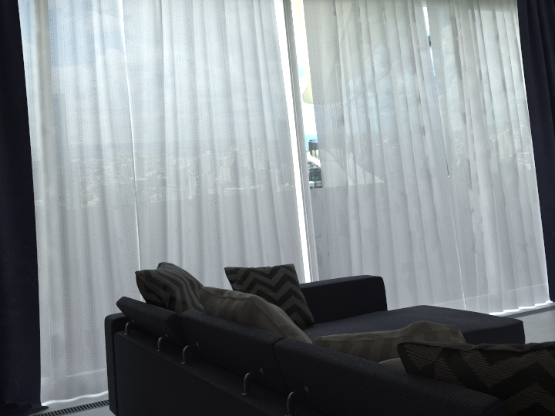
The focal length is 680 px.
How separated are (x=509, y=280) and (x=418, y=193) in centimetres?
107

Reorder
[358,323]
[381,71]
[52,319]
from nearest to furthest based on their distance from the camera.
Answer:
[358,323] → [52,319] → [381,71]

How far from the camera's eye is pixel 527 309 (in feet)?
17.9

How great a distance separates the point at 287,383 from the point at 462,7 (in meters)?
4.29

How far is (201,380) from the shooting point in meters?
2.33

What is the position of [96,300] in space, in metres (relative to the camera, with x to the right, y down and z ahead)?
(-1.05, 0.53, 4.06)

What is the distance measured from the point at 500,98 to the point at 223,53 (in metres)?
2.42

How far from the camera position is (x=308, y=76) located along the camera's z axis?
494cm

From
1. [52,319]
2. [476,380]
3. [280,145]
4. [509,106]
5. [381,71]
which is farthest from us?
[509,106]

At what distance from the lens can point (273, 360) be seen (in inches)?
78.7

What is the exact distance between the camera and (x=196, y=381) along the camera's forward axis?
7.79 ft

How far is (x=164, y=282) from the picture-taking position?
10.3 feet

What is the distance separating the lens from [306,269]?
4.81 meters

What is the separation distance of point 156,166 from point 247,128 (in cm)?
68

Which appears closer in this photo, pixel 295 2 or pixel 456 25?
pixel 295 2

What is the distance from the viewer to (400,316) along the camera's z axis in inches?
149

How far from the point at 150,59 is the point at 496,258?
3021mm

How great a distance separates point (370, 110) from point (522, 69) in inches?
63.2

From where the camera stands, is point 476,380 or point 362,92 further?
point 362,92

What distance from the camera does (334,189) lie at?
478cm

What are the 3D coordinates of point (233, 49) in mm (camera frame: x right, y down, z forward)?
(-301, -1072, 4529)

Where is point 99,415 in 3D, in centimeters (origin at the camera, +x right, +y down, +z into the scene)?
(-91, 105, 364)

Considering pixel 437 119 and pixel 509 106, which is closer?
pixel 437 119
